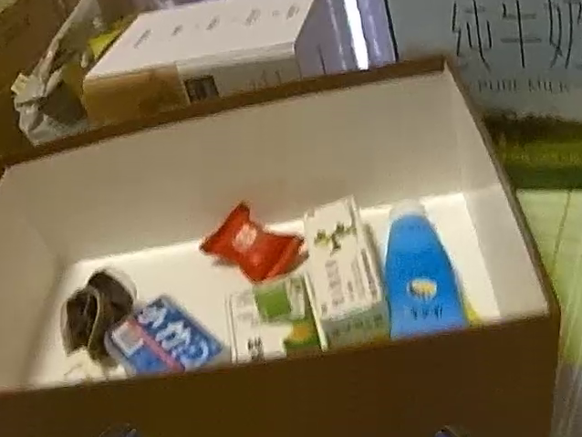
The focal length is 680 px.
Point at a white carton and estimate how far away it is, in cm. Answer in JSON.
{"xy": [346, 288], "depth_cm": 40.6}
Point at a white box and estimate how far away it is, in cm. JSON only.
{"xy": [250, 41], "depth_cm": 49.3}
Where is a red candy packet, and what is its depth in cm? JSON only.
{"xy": [265, 255], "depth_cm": 48.5}
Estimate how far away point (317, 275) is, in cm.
42.9
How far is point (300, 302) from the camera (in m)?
0.422
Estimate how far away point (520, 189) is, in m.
0.500
